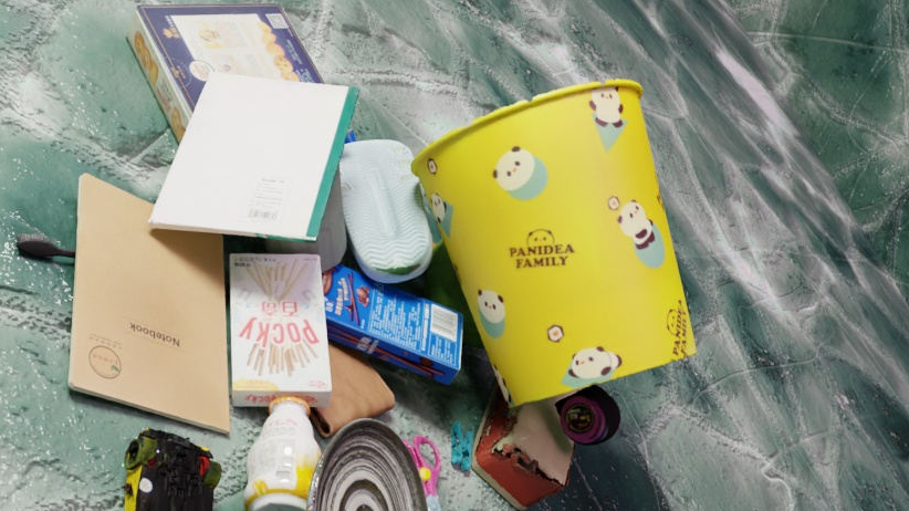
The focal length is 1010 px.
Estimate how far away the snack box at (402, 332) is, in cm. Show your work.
Edge pixels: (325, 298), (461, 351)
Actual size ≈ 14.2 cm
Apparent size = sqrt((461 - 325)^2 + (351 - 298)^2) = 146 px
Distance = focal length * actual size / apparent size = 1010 * 14.2 / 146 = 98.2 cm
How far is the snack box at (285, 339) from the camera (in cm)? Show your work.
Edge pixels: (265, 253), (267, 405)
Actual size ≈ 13.6 cm
Apparent size = sqrt((267 - 265)^2 + (405 - 253)^2) = 152 px
Distance = focal length * actual size / apparent size = 1010 * 13.6 / 152 = 90.4 cm
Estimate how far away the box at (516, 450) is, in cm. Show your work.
Edge pixels: (522, 405), (522, 510)
Actual size ≈ 11.1 cm
Apparent size = 510 - 405 = 105 px
Distance = focal length * actual size / apparent size = 1010 * 11.1 / 105 = 106.8 cm
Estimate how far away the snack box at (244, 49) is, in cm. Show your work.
Edge pixels: (143, 73), (286, 15)
Actual size ≈ 16.0 cm
Apparent size = sqrt((286 - 143)^2 + (73 - 15)^2) = 154 px
Distance = focal length * actual size / apparent size = 1010 * 16.0 / 154 = 104.9 cm
